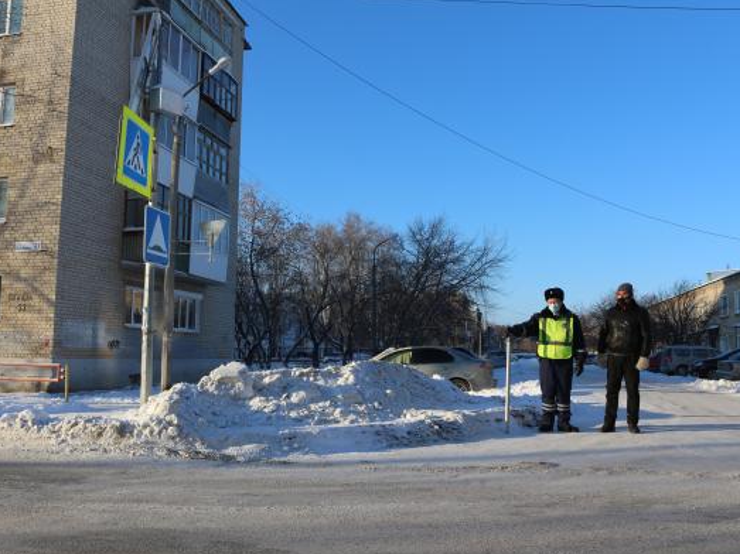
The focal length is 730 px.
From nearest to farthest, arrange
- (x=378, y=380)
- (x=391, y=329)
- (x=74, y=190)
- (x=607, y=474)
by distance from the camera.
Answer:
(x=607, y=474), (x=378, y=380), (x=74, y=190), (x=391, y=329)

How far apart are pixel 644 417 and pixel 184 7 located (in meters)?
20.3

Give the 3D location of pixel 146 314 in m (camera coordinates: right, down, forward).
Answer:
(-3.54, 0.59, 11.50)

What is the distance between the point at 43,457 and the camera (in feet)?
26.8

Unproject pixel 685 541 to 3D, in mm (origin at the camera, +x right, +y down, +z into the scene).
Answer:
(2050, 1725, 4822)

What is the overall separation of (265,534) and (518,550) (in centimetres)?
169

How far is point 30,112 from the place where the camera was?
20.2 m

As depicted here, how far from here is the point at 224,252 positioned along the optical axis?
26413mm

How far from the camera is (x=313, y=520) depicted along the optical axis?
5.39 meters

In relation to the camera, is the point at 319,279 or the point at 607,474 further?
the point at 319,279

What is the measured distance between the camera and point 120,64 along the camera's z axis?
22.2 metres

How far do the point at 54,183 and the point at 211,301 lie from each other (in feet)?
30.6

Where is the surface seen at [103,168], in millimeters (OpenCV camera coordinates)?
(-7802, -3174, 21317)

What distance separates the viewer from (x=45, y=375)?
18.9 metres

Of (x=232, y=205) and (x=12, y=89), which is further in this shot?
(x=232, y=205)

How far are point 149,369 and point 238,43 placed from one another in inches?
872

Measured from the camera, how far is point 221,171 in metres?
28.4

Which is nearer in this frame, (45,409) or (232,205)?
(45,409)

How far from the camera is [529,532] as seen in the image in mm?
5069

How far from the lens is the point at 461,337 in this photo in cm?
7075

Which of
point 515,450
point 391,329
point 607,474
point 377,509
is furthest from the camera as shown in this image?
point 391,329

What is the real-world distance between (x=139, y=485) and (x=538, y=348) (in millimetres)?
5538

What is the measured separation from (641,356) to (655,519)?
4334 millimetres
